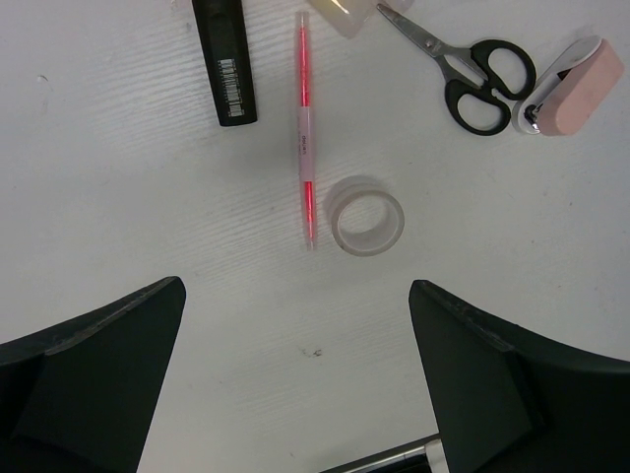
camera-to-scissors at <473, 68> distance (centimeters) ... 24.9
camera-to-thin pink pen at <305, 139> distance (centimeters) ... 25.4
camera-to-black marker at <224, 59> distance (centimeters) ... 22.1
